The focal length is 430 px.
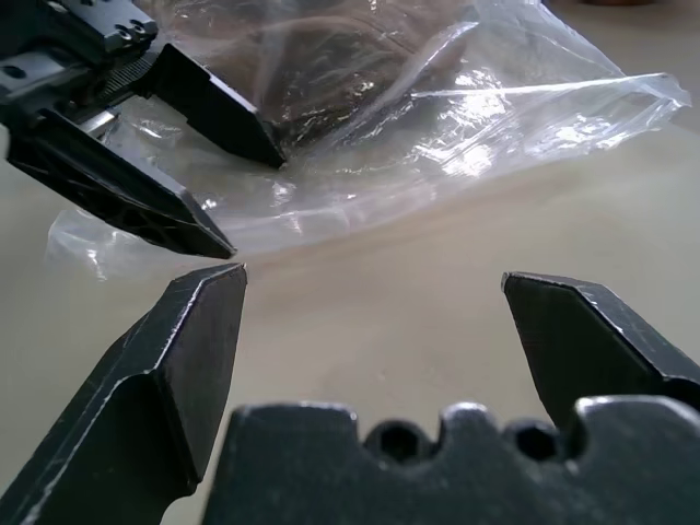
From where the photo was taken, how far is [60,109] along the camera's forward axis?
0.136m

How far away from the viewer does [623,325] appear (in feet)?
0.221

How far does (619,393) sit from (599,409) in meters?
0.018

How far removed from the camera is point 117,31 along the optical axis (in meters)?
0.152

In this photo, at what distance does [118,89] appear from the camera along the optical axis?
16.5 centimetres

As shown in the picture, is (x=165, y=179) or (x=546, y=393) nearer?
(x=546, y=393)

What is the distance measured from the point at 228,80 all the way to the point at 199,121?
0.95 inches

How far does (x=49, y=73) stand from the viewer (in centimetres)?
13.5

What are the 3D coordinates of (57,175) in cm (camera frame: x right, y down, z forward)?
(-9.2, -2.8, 13.7)

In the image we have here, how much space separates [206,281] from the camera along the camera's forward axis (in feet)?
0.264

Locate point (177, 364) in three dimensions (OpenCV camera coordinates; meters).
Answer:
(-0.024, 0.015, 0.063)

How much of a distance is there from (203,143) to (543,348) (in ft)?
0.547

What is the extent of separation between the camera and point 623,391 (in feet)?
0.212

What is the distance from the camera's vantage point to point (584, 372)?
73 millimetres

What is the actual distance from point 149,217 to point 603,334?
0.131m

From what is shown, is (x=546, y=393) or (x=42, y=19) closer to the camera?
(x=546, y=393)

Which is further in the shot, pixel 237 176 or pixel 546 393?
pixel 237 176

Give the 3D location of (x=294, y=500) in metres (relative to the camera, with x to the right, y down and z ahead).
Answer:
(-0.005, 0.023, 0.042)

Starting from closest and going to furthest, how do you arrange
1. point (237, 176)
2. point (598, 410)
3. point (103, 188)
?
1. point (598, 410)
2. point (103, 188)
3. point (237, 176)

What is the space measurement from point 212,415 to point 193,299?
2.1cm

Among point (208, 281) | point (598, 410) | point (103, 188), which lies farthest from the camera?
point (103, 188)

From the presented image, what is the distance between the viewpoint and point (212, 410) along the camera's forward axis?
0.076 metres

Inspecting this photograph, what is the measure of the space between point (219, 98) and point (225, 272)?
11.8 cm
